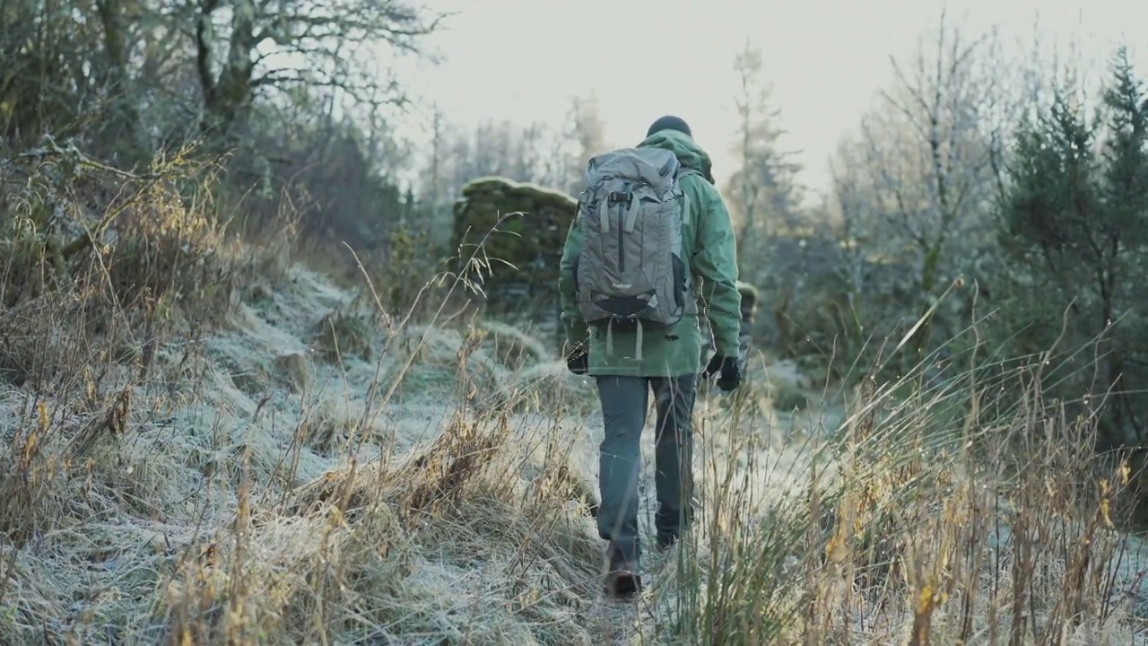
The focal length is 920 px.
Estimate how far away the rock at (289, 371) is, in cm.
512.1
